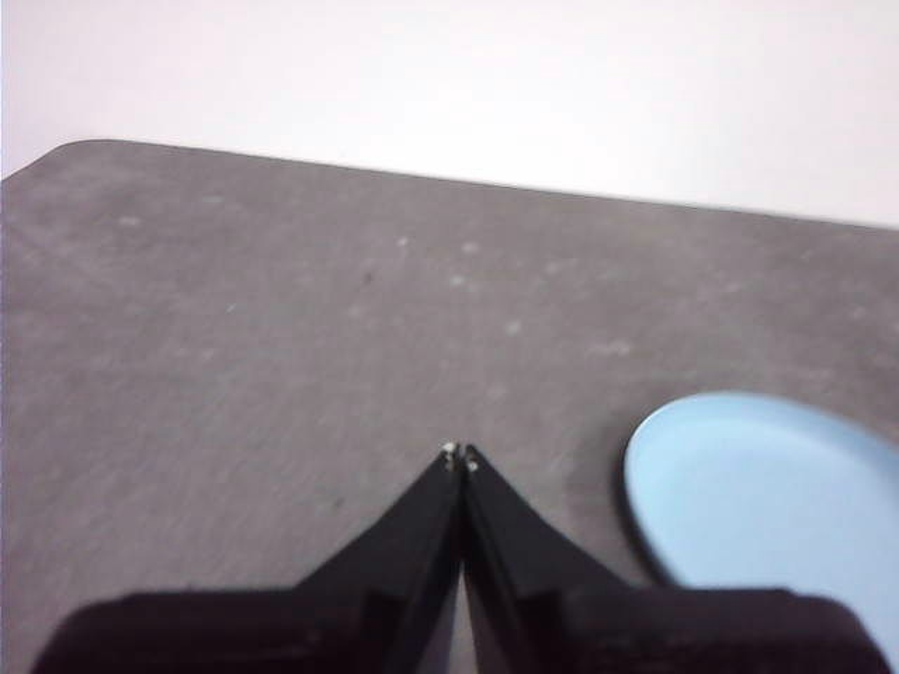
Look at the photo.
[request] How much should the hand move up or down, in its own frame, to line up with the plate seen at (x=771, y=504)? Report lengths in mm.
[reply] 148 millimetres down
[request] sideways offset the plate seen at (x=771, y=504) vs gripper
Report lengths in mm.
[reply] 180 millimetres to the right
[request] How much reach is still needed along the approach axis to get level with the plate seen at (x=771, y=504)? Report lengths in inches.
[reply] 7.8 inches
